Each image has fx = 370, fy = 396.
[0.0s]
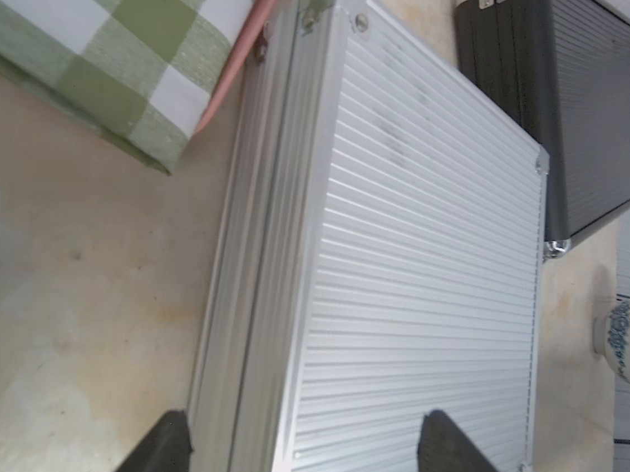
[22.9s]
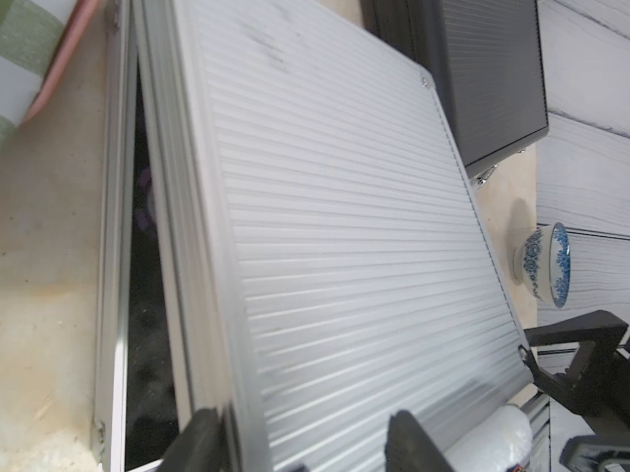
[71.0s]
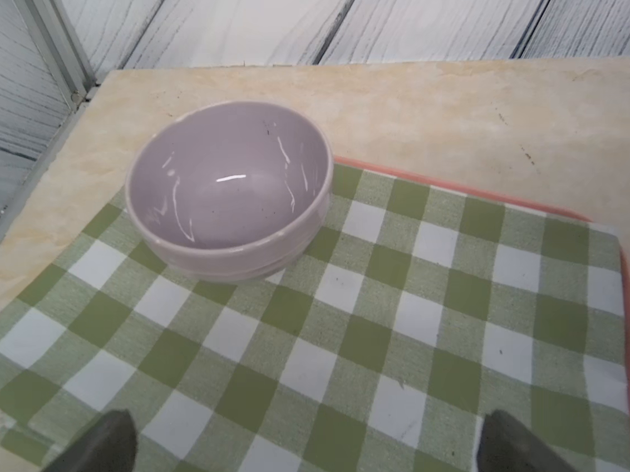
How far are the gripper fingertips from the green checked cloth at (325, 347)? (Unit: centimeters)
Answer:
10.5 cm.
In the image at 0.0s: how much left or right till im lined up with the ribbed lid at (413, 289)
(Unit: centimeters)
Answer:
Right: 5.0 cm.
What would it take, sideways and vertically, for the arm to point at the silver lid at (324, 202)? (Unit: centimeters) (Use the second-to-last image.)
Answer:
Right: 1.1 cm and up: 2.7 cm.
